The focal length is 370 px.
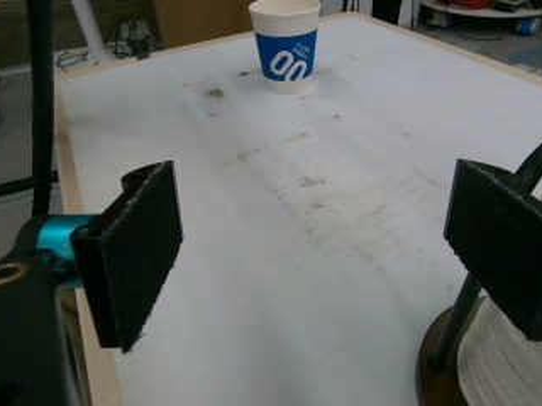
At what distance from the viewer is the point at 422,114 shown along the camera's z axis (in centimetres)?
38.7

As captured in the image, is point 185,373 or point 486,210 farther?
point 185,373

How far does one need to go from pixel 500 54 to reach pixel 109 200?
8.811ft

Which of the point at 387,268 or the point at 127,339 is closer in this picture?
the point at 127,339

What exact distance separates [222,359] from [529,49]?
114.17 inches

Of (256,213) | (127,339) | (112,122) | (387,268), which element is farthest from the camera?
(112,122)

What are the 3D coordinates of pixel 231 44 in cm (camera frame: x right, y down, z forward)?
(-6.3, -25.2, 58.6)

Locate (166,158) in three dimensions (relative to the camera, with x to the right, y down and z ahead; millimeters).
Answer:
(-98, -43, 353)

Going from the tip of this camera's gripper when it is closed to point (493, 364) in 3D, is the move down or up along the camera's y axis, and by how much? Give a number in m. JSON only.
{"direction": "down", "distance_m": 0.058}

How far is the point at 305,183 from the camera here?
0.310 meters

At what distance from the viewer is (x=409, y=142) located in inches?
13.68

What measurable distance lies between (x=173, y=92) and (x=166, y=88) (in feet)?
0.055

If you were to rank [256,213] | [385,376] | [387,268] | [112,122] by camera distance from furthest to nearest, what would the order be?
[112,122], [256,213], [387,268], [385,376]

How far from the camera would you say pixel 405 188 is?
0.973 ft

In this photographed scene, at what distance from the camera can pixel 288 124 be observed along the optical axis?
387 millimetres

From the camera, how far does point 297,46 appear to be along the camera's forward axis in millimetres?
406

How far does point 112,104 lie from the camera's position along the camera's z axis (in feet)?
1.475

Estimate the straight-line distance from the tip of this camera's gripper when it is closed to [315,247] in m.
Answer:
0.147

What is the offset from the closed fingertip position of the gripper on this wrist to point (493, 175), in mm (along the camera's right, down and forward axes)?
(41, -13, -26)

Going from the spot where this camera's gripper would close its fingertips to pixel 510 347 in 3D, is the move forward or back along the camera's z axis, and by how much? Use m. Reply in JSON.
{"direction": "forward", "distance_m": 0.019}

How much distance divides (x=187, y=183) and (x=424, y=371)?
22.8cm

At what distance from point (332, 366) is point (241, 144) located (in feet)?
0.754

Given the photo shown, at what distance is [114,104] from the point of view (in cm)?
44.9

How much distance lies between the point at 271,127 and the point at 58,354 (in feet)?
1.143

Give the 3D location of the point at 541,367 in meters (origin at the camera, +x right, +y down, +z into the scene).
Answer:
(0.089, 0.055, 0.117)

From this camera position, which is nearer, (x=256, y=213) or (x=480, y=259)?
(x=480, y=259)

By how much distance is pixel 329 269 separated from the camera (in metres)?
0.240
